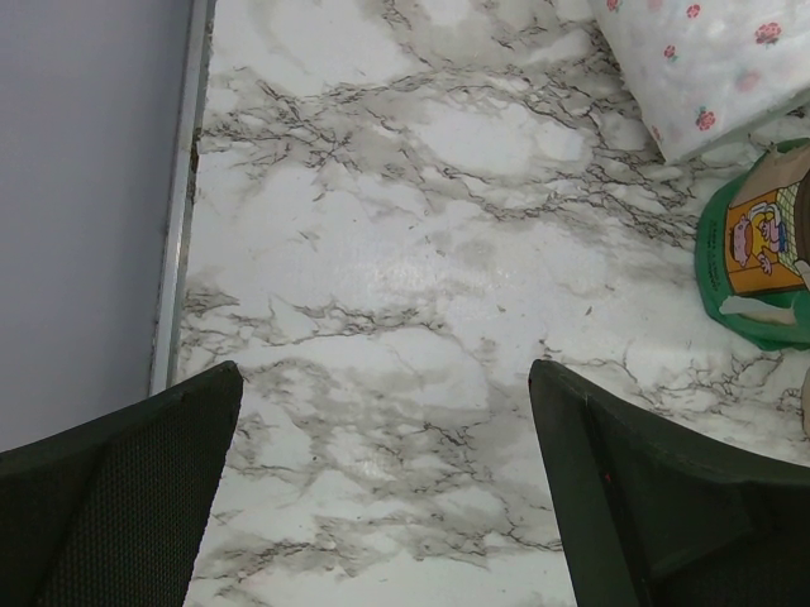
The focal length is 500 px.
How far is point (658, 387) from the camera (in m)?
0.31
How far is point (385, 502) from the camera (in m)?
0.33
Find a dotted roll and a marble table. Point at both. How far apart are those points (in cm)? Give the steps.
Dotted roll: at (709, 63), depth ~ 23.5 cm
Marble table: at (381, 240), depth ~ 33.2 cm
Difference in the image plane ~ 17.7 cm
Depth difference = 33.2 - 23.5 = 9.7 cm
Distance = sqrt(difference in the image plane**2 + depth difference**2) = sqrt(17.7**2 + 9.7**2) = 20.2 cm
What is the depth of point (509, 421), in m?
0.32
